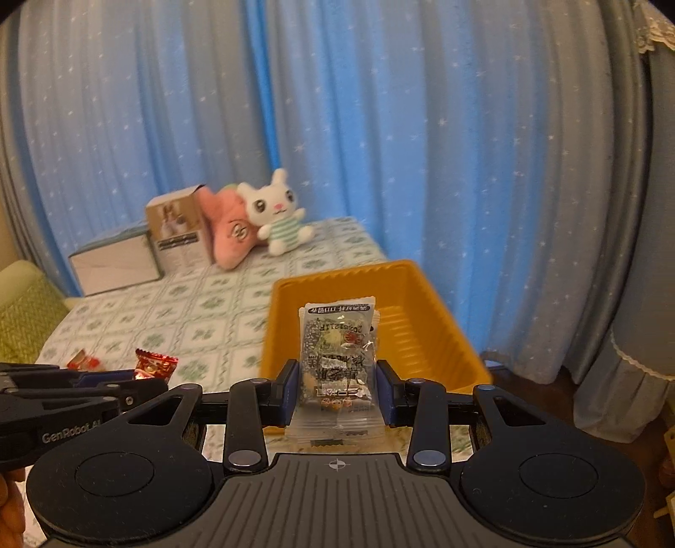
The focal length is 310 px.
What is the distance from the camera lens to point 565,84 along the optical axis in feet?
1.96

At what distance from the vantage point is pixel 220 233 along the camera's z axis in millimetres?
688

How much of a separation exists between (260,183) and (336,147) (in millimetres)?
231

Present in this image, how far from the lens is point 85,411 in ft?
0.30

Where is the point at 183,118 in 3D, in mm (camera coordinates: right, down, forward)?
(-470, -536, 787)

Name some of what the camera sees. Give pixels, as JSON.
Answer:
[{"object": "clear snack pouch", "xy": [338, 366]}]

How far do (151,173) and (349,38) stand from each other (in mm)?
769

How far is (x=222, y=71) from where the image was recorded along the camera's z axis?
65.9cm

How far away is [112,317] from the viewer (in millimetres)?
556

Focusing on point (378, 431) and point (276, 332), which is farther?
point (276, 332)

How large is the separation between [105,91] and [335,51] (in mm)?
799

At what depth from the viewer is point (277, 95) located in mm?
711

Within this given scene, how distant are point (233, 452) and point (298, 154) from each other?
845mm

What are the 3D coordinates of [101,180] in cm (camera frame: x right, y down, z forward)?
(-88.6, -42.3, 89.7)

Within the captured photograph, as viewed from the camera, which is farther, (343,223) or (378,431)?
(343,223)

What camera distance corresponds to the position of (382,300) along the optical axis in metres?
0.48

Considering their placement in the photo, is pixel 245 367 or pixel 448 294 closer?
pixel 245 367

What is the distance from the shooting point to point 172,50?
0.66 metres
